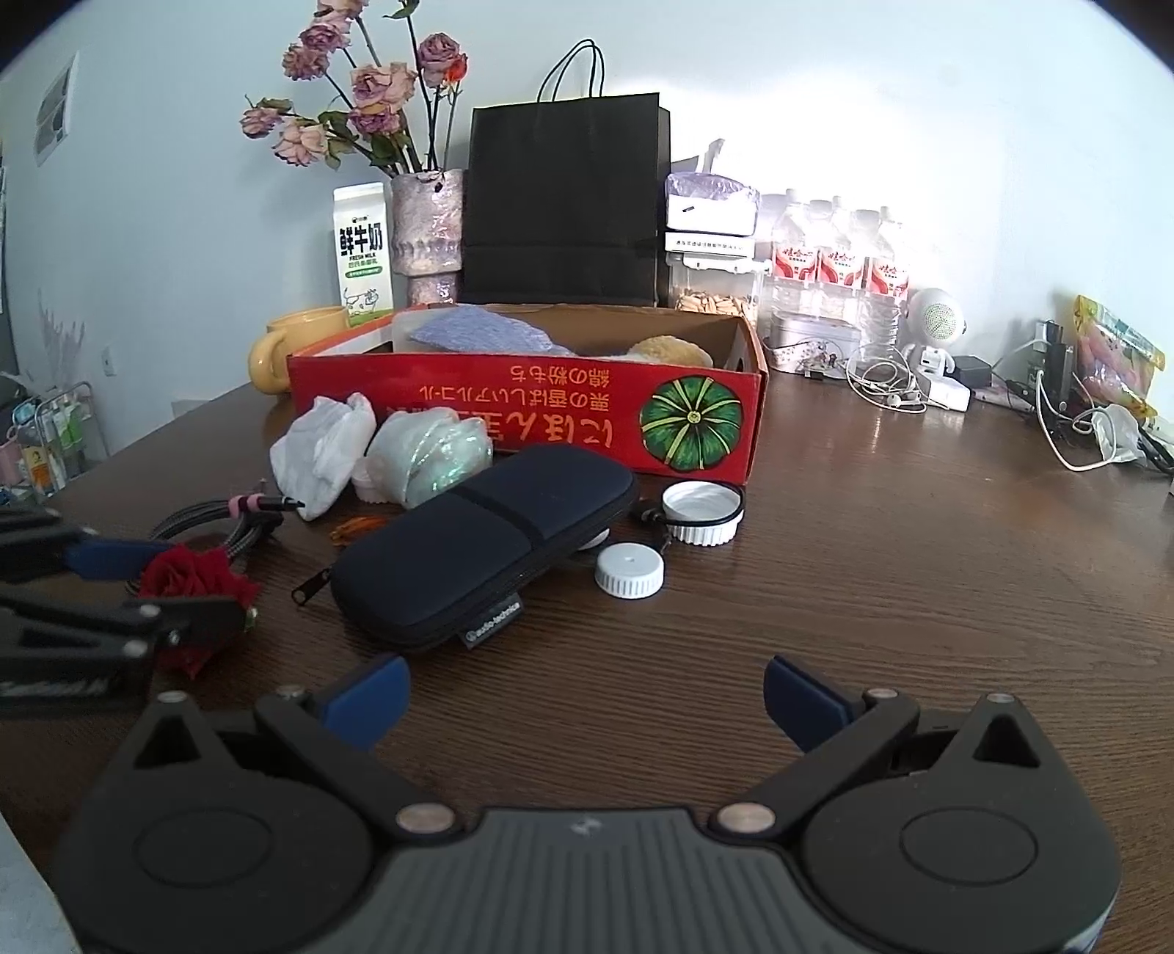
(1) What's the z-distance of the small white cap at (629, 571) from the camera in cm? Leave out the unit.
Solution: 23.0
(2) the small white cap at (629, 571), width
Measure in cm. Leave out the unit.
Solution: 2.9
(3) Can you see whether the red cardboard box or the plastic bag at (425, 452) is farther from the camera?
Solution: red cardboard box
